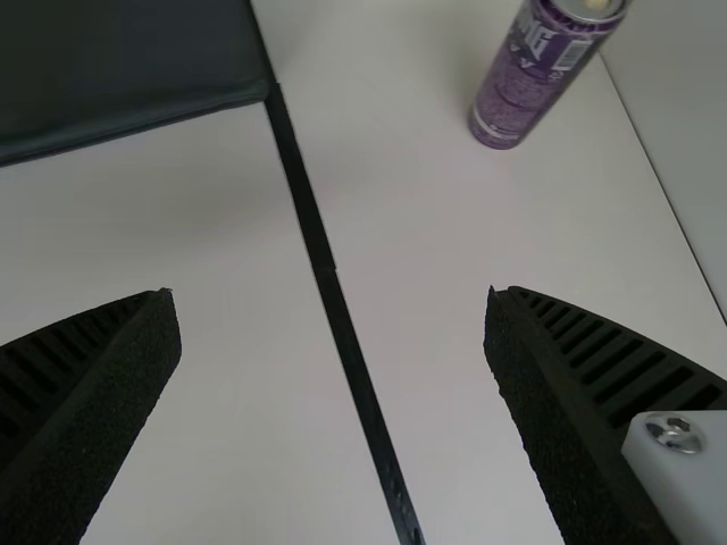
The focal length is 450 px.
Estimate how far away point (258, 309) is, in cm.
35.6
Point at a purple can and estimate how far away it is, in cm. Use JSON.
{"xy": [525, 86], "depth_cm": 31.6}
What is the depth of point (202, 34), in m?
0.316
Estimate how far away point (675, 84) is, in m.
0.394
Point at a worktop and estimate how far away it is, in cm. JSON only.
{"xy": [399, 215], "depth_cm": 37.7}
